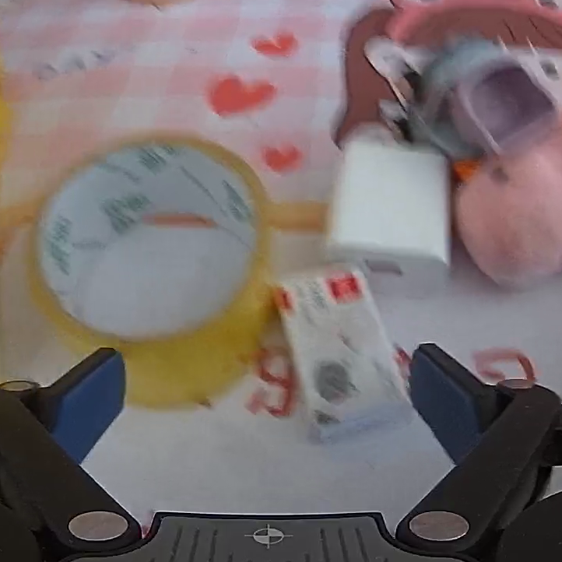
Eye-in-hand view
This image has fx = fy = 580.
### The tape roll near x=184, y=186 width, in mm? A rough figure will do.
76 mm.

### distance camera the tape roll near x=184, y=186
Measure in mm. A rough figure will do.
218 mm.

